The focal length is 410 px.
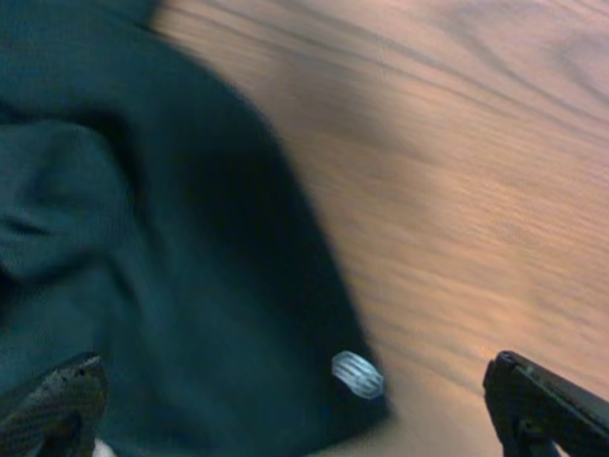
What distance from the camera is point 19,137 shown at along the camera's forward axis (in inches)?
8.02

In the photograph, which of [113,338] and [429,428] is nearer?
[113,338]

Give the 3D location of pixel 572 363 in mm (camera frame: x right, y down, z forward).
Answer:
(171, 86, 263)

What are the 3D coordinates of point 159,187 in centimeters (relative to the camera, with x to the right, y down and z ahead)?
(-7.9, -2.3, 22.4)

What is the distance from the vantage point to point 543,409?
74mm

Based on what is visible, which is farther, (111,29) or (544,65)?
(544,65)

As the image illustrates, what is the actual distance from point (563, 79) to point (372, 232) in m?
0.188

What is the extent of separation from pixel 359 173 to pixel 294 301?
0.095 m

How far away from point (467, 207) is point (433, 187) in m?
0.026

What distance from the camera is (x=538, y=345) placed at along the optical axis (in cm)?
26.2

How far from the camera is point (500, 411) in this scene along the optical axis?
0.295 feet

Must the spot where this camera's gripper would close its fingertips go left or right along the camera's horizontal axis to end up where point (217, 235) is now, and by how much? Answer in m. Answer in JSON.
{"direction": "left", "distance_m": 0.045}

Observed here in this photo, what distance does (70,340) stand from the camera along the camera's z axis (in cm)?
20.3

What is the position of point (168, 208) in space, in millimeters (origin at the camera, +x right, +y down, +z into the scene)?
(-74, -11, 222)

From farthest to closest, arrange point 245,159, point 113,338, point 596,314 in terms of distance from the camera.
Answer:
point 596,314 → point 245,159 → point 113,338

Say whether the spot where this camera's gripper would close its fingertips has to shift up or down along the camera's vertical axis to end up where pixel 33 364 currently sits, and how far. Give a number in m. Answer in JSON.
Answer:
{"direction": "down", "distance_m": 0.033}

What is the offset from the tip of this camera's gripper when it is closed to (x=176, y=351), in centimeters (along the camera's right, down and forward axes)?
(-6.3, 2.8, 11.2)

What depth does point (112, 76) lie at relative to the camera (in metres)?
0.233

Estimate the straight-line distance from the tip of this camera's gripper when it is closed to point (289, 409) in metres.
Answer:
0.129

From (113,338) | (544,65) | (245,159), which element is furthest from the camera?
(544,65)

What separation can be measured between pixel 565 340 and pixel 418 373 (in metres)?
0.102

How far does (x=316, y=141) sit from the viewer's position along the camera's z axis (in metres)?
0.265

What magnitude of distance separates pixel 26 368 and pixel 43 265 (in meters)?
0.050

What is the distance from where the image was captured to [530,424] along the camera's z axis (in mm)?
78

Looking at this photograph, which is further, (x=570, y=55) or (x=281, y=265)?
(x=570, y=55)

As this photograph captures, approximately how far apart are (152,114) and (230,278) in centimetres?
10.3

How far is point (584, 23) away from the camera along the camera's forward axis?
310 mm
